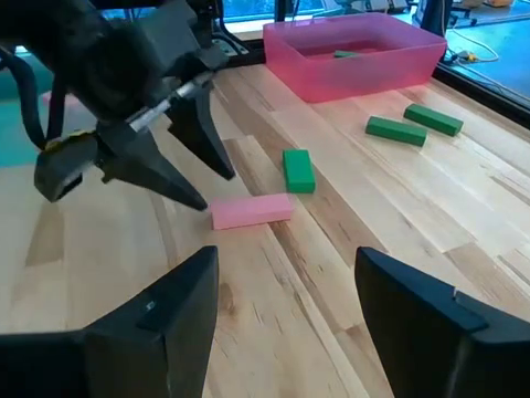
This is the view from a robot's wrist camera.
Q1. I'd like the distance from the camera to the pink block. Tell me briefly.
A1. About 344mm from the camera.

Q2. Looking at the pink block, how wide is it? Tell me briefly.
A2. Around 26mm across.

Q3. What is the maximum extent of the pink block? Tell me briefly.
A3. Around 77mm long.

